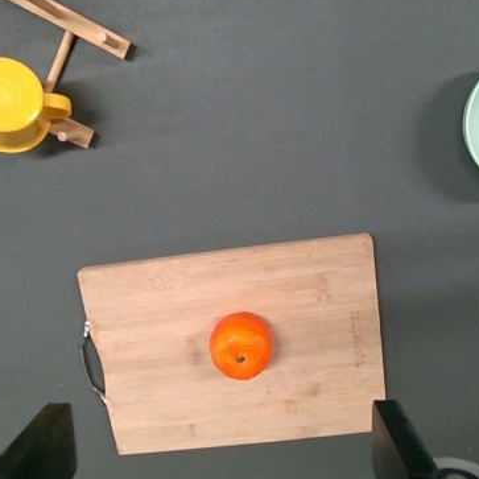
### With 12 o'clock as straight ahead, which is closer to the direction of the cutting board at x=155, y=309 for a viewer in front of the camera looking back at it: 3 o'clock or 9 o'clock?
3 o'clock

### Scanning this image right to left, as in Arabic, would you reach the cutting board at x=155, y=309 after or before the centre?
after

